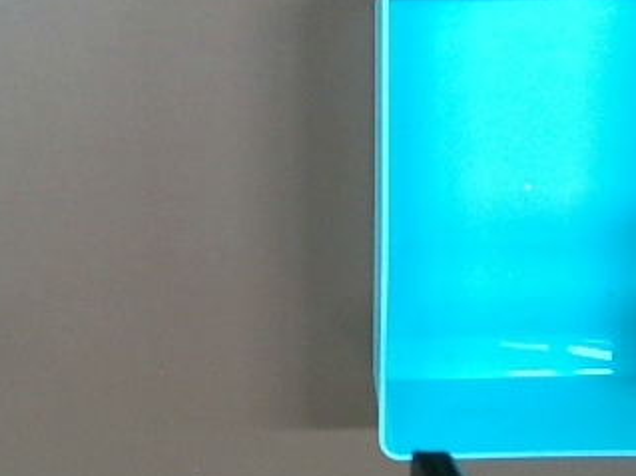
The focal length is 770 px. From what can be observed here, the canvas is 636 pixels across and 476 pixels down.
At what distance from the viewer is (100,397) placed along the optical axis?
23.88 inches

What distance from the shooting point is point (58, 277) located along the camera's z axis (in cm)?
57.9

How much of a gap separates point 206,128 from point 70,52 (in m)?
0.11

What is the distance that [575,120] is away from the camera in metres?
0.57

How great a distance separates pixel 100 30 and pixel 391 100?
0.707 feet

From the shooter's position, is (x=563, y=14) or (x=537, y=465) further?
(x=537, y=465)

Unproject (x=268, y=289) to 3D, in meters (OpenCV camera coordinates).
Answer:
(-0.039, 0.039, 0.592)

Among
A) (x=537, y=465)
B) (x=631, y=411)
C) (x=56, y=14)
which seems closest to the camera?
(x=56, y=14)

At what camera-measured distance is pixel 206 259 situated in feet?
1.91

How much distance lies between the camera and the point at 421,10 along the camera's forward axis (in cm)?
54.5

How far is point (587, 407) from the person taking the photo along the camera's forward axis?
22.76 inches

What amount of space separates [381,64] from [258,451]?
32.7 cm

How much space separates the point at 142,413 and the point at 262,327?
120 mm

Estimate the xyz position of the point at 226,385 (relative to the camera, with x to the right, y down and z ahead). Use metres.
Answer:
(-0.073, 0.115, 0.610)

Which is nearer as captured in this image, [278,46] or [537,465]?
[278,46]

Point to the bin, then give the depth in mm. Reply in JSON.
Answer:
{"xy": [547, 186], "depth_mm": 583}

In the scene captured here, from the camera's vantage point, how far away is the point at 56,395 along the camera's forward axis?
60.4cm

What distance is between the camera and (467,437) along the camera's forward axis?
54.1 centimetres
